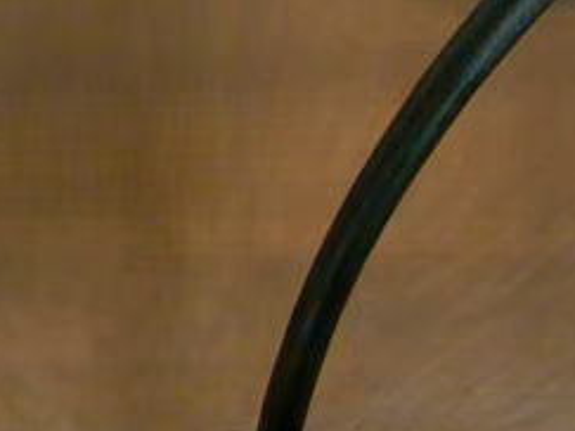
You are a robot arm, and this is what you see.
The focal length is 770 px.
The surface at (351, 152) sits 0.170 meters from the camera.
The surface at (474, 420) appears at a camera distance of 0.165 meters.
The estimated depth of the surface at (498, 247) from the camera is 0.169 meters.
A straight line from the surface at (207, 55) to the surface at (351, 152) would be 0.039 meters long.
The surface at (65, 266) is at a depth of 0.168 meters.
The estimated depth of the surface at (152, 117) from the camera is 0.171 meters.
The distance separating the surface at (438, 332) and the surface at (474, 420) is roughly 0.020 meters.
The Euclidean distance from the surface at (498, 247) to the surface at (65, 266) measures 0.095 meters.
